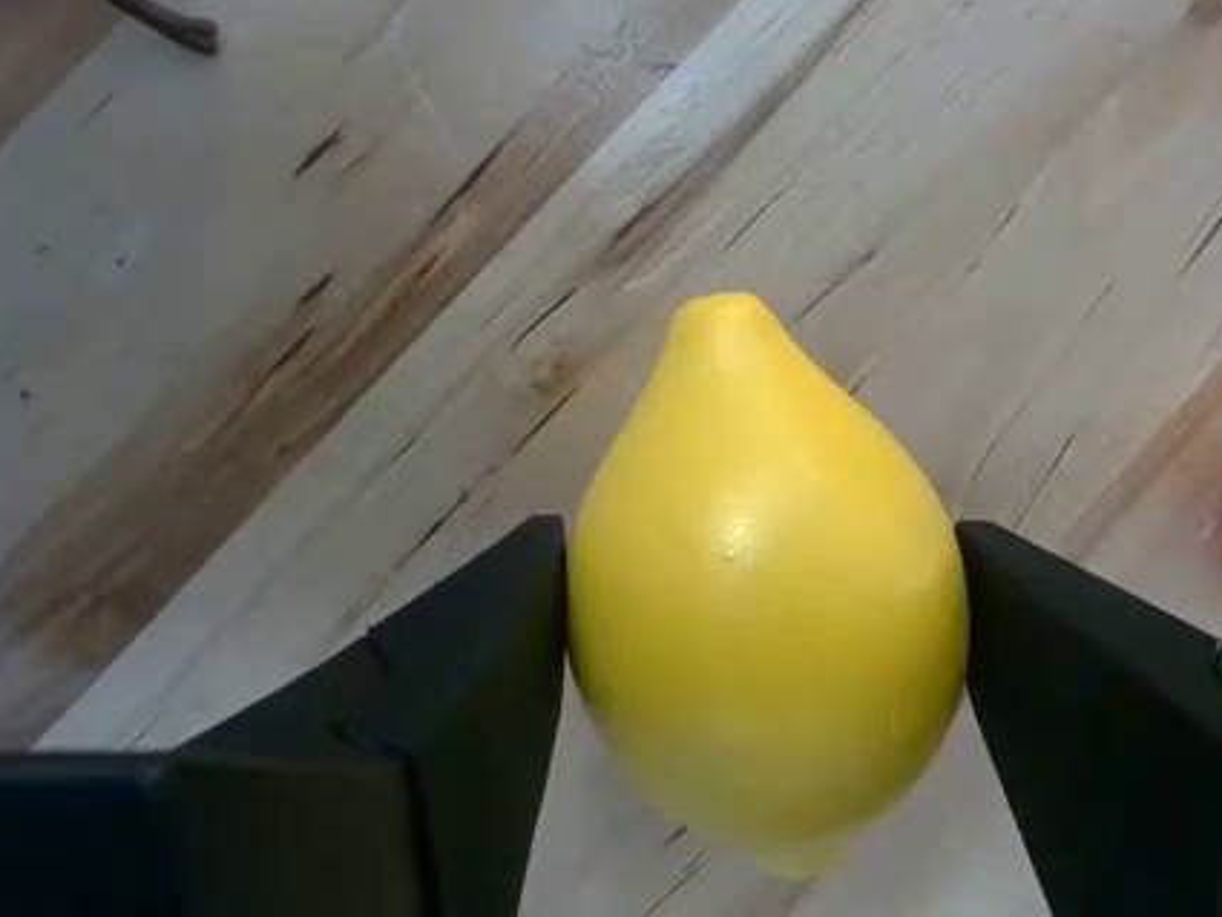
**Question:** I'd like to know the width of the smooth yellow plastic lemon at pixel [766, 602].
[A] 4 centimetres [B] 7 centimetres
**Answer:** A

